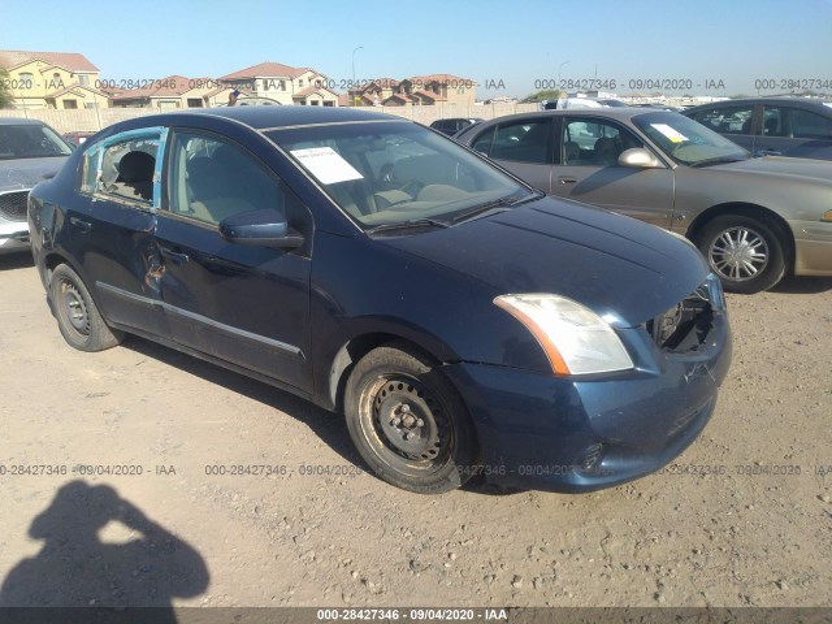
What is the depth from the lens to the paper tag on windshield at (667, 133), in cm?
596.9
